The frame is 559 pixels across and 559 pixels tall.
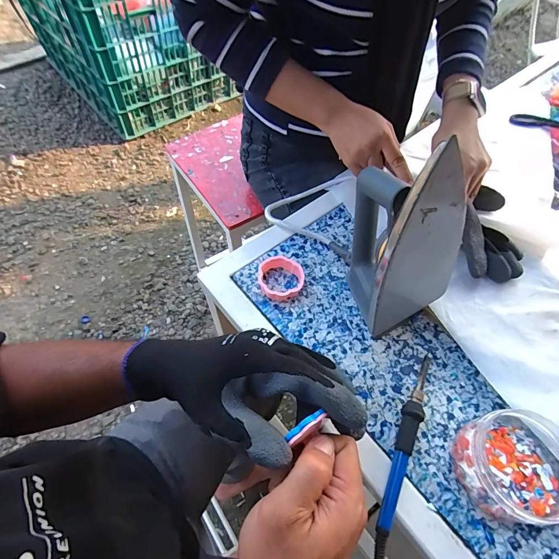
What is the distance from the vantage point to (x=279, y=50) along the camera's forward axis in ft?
1.484

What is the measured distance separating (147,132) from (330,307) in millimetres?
1869

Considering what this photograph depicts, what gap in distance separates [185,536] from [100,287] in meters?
1.131

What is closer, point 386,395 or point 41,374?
point 41,374

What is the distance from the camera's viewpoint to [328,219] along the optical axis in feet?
1.670

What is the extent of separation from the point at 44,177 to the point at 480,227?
6.422 ft

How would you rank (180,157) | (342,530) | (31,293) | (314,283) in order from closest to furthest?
(342,530) < (314,283) < (180,157) < (31,293)

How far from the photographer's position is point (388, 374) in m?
0.392

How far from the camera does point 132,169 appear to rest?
1.758 meters

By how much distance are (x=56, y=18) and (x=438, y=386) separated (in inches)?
94.75

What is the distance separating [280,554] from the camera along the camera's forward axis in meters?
0.201

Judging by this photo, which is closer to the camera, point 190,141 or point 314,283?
point 314,283

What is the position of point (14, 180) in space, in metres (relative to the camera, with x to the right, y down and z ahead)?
(-1.318, -0.490, 1.713)

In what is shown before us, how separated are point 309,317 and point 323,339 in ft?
0.108

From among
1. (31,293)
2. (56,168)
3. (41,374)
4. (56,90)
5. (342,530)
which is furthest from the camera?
(56,90)

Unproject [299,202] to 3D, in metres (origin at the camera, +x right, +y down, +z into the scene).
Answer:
(0.032, -0.128, 0.571)

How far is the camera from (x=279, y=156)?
1.868ft

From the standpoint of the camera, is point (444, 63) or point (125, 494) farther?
point (444, 63)

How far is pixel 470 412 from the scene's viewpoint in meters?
0.372

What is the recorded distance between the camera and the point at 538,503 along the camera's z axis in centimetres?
31.0

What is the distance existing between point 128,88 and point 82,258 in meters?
0.928

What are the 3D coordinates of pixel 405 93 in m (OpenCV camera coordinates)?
(0.184, -0.272, 0.505)

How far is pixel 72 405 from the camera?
31.4cm
